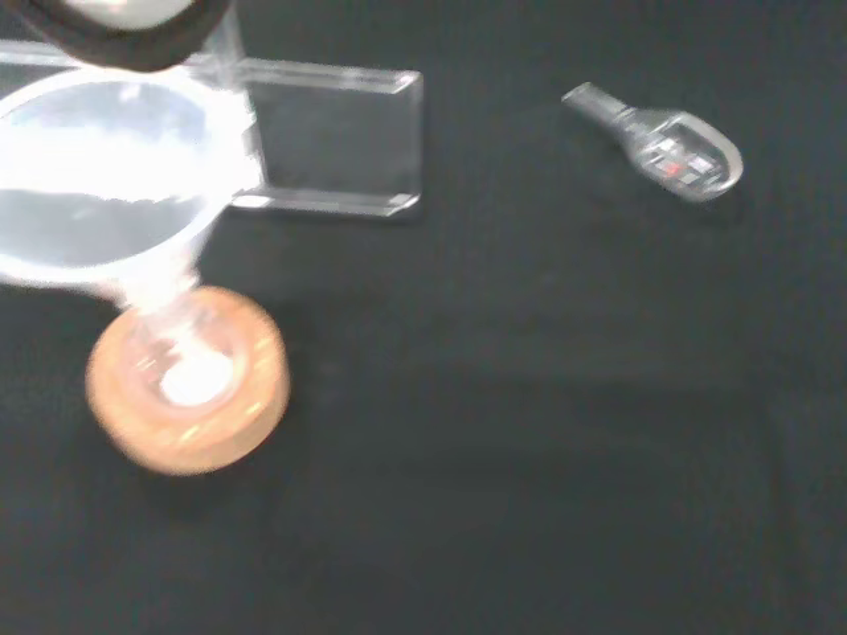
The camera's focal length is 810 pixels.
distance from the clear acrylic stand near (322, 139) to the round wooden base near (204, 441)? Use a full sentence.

Measured in 3D, the distance from the clear acrylic stand near (322, 139) to the round wooden base near (204, 441) is 19.5 cm.

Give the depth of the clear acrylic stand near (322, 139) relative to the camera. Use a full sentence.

The depth of the clear acrylic stand near (322, 139) is 45.3 cm.

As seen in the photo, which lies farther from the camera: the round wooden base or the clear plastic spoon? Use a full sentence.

Between the round wooden base and the clear plastic spoon, the object deeper in the scene is the clear plastic spoon.

